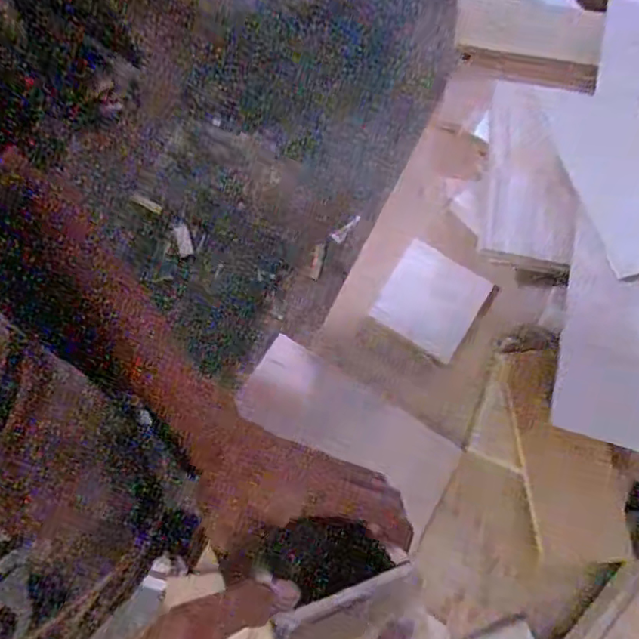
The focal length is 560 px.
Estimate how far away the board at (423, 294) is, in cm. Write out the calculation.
Opposite edges: (388, 277), (470, 327)
True size ≈ 11.6 cm
Apparent size = √((470 - 388)² + (327 - 277)²) = 96 px
Depth = focal length · true size / apparent size = 560 · 11.6 / 96 = 67.7 cm
